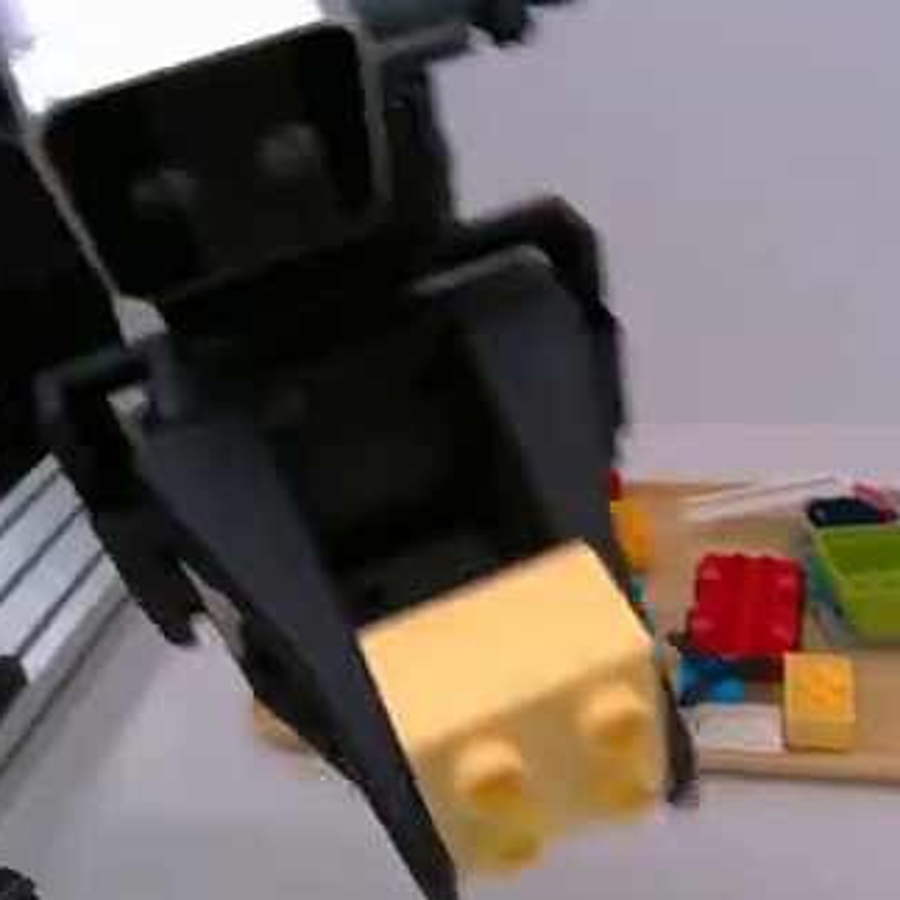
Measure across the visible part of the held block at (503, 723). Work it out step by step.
Real size: about 3.1 cm
Edge pixels: (411, 763), (657, 658)
Size in pixels = sqrt((657 - 411)^2 + (763 - 658)^2) = 267 px
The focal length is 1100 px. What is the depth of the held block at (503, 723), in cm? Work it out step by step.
Distance = focal length * real size / size in pixels = 1100 * 3.1 / 267 = 12.8 cm
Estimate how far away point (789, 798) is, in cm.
51.2
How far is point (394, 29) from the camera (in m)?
0.142
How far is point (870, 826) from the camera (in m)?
0.494
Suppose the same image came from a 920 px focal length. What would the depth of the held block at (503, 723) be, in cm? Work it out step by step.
Distance = focal length * real size / size in pixels = 920 * 3.1 / 267 = 10.7 cm
